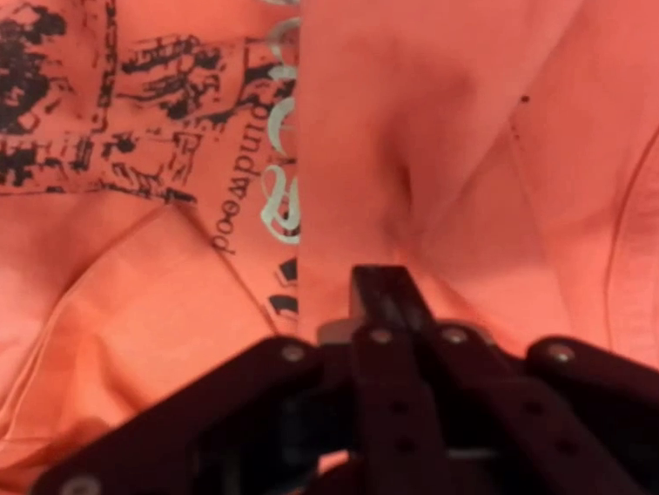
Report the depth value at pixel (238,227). about 206 mm
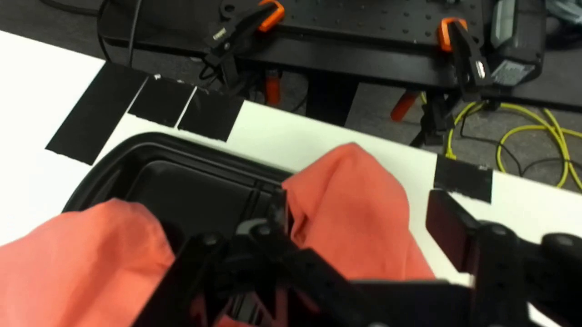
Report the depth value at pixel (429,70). about 370 mm
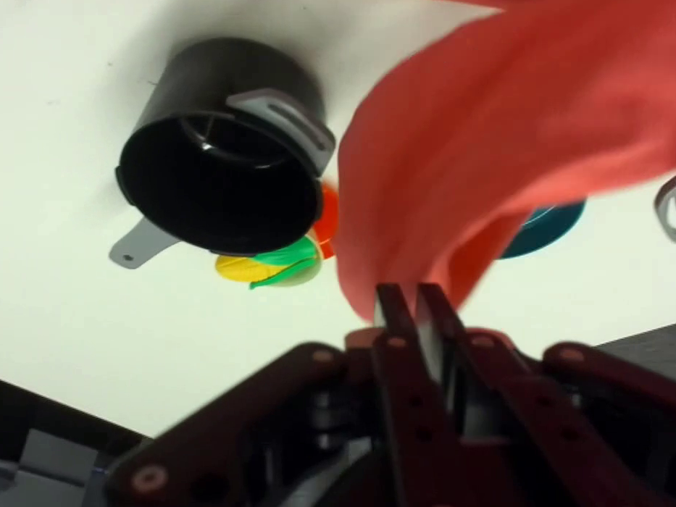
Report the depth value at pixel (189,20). about 304 mm
